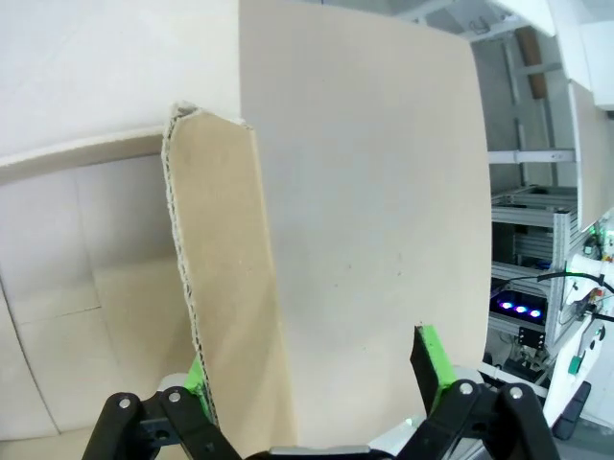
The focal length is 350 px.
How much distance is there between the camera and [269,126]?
0.32 metres

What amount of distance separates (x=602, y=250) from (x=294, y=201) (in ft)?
5.88

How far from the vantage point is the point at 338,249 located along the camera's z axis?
1.231ft

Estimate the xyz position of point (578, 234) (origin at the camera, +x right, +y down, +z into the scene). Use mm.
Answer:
(1146, -21, 1151)

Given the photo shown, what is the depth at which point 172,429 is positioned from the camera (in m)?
0.09

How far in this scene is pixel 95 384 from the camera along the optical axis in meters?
0.26

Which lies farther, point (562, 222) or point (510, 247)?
point (510, 247)

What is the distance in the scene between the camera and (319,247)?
36.4 centimetres

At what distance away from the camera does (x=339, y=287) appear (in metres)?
0.38

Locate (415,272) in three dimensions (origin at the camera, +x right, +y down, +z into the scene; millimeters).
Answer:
(143, 44, 441)

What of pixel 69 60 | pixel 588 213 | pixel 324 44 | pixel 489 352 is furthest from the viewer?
pixel 489 352

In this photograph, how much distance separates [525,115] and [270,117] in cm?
228.3

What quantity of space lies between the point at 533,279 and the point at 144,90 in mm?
1518

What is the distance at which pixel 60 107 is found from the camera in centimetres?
14.7

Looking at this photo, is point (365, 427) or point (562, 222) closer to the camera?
point (365, 427)

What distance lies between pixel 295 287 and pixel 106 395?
222mm

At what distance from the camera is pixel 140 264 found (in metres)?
0.27

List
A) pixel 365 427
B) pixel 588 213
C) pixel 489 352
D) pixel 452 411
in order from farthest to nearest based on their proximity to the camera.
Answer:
pixel 489 352, pixel 588 213, pixel 365 427, pixel 452 411

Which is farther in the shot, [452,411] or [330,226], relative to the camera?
[330,226]

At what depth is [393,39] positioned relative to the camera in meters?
0.38

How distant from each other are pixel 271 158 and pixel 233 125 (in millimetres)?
134

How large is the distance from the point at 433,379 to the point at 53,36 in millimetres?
242

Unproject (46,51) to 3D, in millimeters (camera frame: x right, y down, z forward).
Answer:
(-142, -102, 129)
